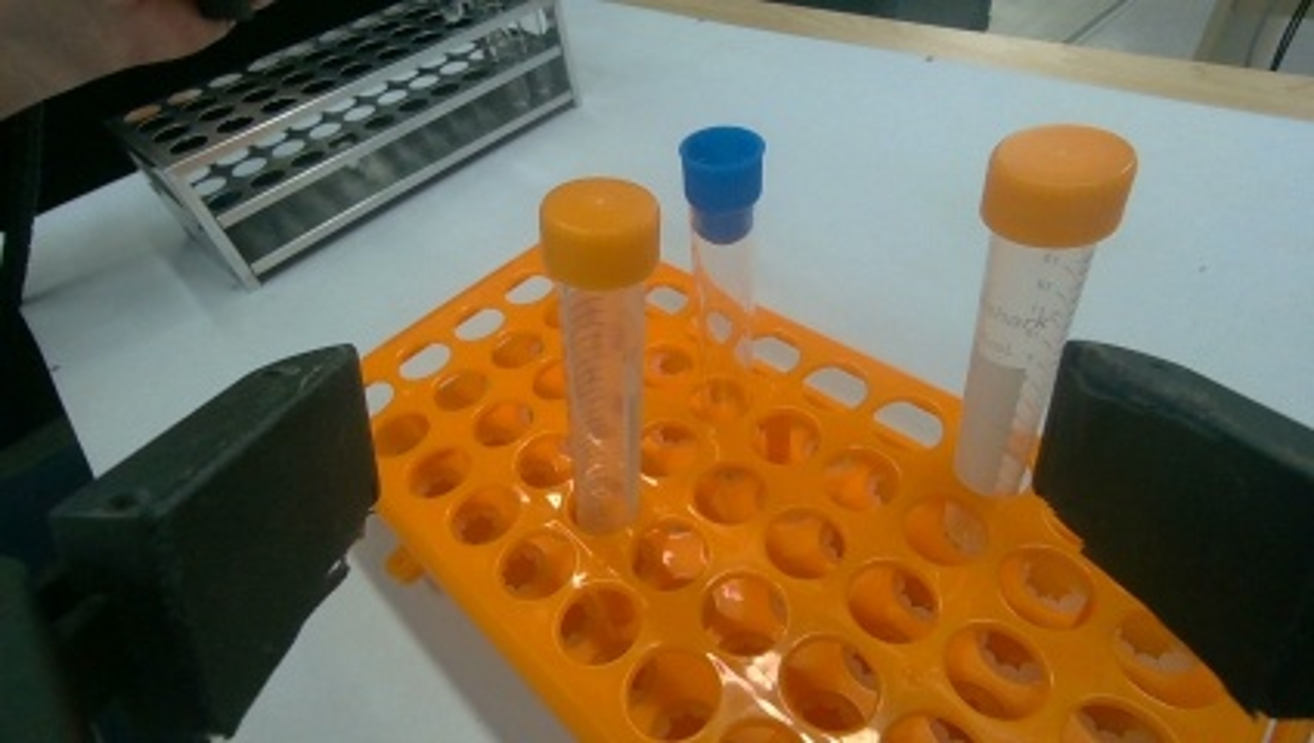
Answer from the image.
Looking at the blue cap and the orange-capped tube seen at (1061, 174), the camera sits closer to the orange-capped tube.
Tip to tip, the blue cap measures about 22 millimetres.
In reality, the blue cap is 14 millimetres wide.
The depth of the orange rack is 145 millimetres.
